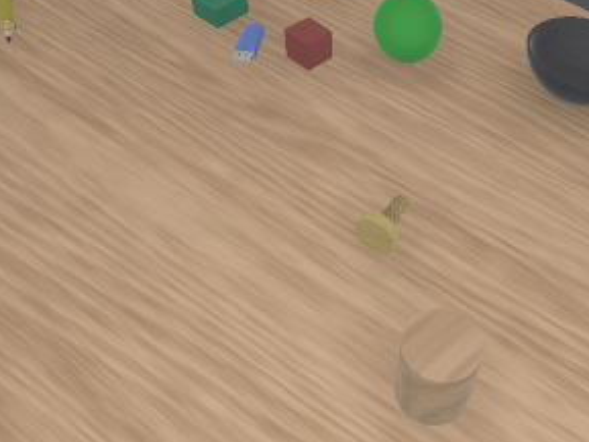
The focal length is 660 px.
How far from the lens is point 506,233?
42.7 centimetres

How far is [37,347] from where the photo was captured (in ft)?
1.30

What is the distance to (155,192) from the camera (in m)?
0.47

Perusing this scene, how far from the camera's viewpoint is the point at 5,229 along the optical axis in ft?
1.49

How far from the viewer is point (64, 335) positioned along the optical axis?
0.40 metres

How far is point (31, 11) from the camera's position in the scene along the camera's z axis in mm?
609

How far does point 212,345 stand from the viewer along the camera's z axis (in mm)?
389

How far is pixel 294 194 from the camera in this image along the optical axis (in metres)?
0.46
